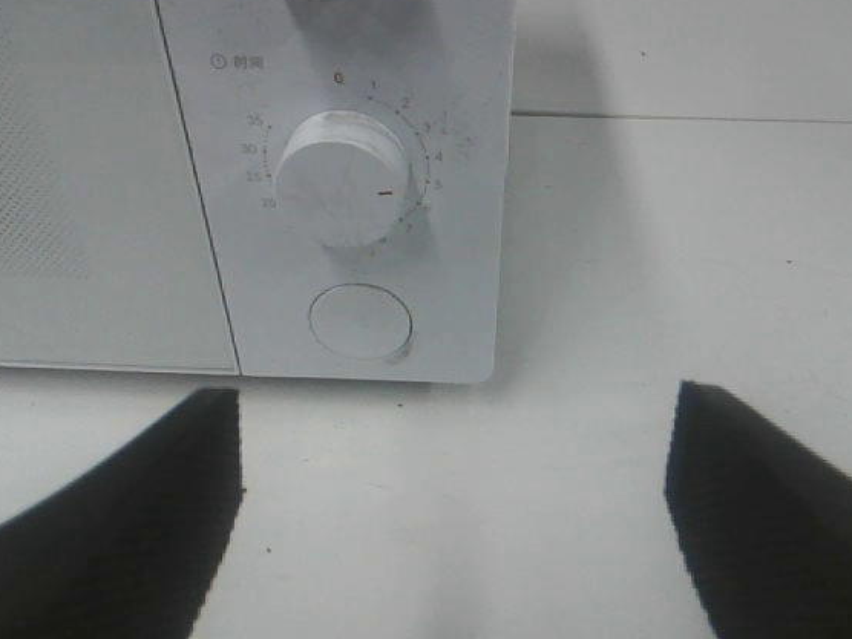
TCP correction for the microwave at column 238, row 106 = Left 0.059m, then up 0.031m.
viewer distance to the round button at column 357, row 321 = 0.263m.
side offset from the jaws to the round button at column 357, row 321 = Left 0.031m.
the microwave offset from the gripper tips along pointing direction = 0.116m.
